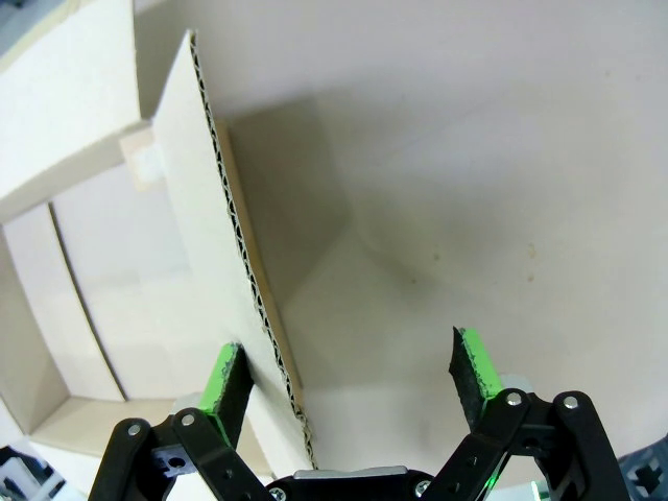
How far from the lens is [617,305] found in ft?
0.890

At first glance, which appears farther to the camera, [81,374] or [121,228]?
[81,374]

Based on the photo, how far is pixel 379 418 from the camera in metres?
0.339

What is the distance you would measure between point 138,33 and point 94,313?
286mm

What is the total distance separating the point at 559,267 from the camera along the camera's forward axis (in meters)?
0.272

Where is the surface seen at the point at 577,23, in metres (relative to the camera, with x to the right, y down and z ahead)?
(0.189, -0.183, 0.211)

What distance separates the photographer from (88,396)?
1.302ft

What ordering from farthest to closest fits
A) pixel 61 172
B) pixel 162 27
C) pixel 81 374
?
pixel 81 374 > pixel 162 27 > pixel 61 172

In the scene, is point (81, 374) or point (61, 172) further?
point (81, 374)

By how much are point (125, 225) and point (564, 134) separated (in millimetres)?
378

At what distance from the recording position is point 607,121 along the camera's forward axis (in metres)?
0.230

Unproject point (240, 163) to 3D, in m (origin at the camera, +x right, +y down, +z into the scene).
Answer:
(-0.074, -0.075, 0.287)

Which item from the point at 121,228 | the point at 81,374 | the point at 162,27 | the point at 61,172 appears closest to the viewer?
the point at 61,172

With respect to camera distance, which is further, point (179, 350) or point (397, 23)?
point (179, 350)

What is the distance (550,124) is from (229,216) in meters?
0.248

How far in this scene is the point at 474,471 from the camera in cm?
6.9

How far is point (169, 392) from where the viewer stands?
1.200 ft

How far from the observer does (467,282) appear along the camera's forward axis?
0.288 metres

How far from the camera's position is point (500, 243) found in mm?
274

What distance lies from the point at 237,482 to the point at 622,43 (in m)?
0.366

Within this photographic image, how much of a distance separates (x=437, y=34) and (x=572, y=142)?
130 mm

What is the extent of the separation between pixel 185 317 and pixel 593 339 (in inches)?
14.80

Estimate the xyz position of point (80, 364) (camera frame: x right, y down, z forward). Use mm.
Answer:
(-310, 129, 380)
